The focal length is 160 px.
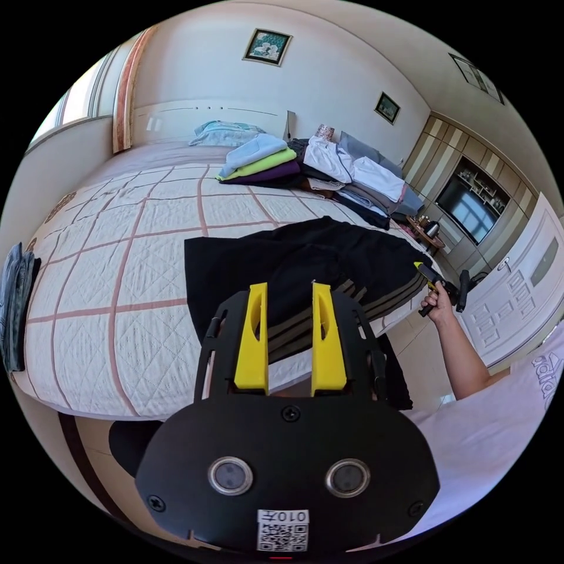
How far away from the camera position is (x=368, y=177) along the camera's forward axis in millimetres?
759

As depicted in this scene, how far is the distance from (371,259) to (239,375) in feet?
2.065

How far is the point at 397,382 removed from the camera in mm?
446

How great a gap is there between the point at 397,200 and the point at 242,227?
870 mm

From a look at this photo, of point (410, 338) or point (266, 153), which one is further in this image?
point (410, 338)

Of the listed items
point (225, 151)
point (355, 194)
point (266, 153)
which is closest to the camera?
point (266, 153)

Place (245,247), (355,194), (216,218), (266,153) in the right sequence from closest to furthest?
(245,247) → (216,218) → (266,153) → (355,194)

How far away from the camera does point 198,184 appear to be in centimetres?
62.3

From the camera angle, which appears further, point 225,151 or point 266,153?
point 225,151

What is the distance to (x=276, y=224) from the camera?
1.781 ft

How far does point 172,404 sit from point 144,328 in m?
0.147

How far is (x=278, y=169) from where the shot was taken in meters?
0.687

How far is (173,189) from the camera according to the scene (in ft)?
1.797

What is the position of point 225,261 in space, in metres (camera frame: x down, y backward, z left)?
(-0.058, -0.341, 0.124)

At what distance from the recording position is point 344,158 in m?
0.767

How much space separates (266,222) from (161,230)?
1.120 ft

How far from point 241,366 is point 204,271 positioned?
292mm

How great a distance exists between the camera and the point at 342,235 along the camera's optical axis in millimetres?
601

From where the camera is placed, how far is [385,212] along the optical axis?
0.808 m

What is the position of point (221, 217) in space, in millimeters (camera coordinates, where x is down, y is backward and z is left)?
(-234, -493, 203)

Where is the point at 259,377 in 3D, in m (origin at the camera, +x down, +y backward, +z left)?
(0.038, -0.064, 0.010)

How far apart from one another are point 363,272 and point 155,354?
1.920 feet

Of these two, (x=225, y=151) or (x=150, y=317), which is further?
(x=225, y=151)
